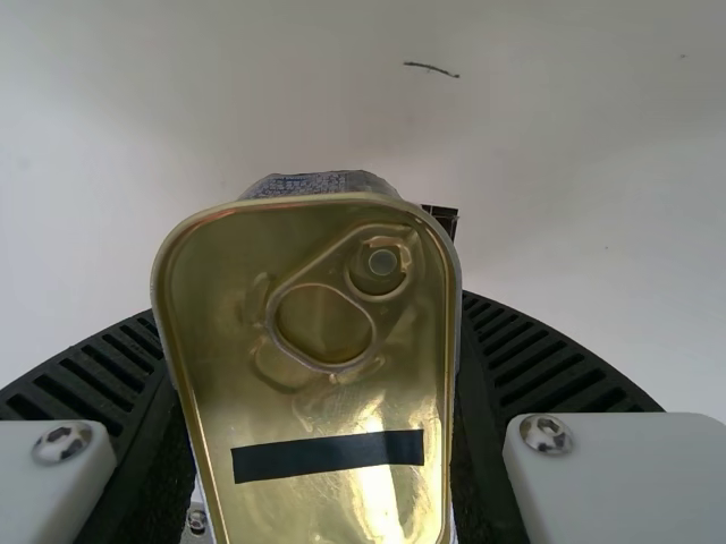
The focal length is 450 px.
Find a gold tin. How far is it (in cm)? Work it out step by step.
Location: (324, 396)
Edge pixels: (167, 358), (454, 358)
Size in pixels = 454 − 167 = 287 px
True size ≈ 5.3 cm
Distance = focal length × true size / size in pixels = 450 × 5.3 / 287 = 8.3 cm
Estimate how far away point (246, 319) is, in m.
0.081
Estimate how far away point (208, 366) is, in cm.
8.2
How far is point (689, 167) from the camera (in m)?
0.185
